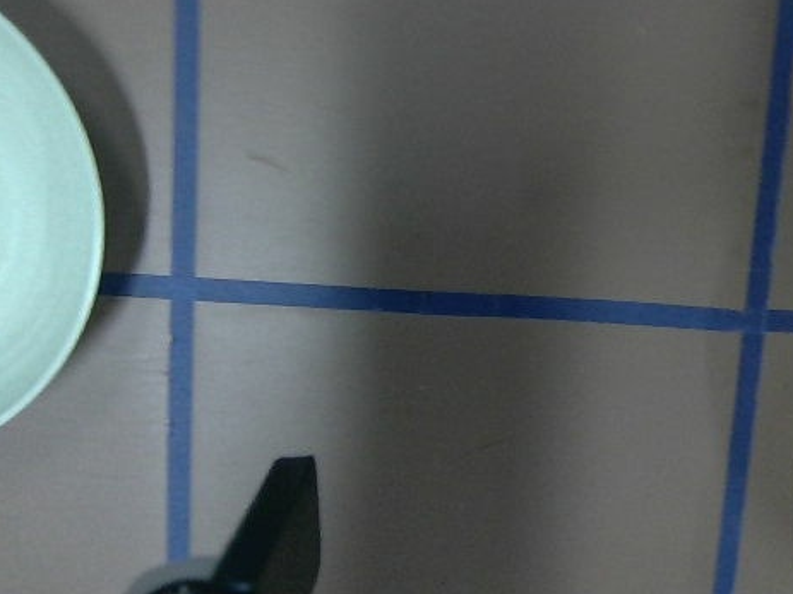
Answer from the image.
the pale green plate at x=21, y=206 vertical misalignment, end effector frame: 3.3 cm up
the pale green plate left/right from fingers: 20.2 cm to the left
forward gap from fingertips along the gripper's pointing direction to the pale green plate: 16.2 cm
